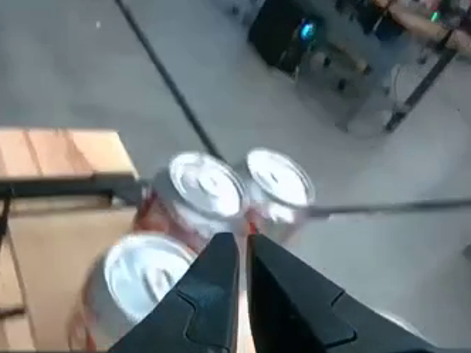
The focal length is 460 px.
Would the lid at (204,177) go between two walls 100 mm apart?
yes
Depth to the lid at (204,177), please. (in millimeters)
approx. 293 mm
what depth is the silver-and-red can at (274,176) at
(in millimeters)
approx. 329 mm
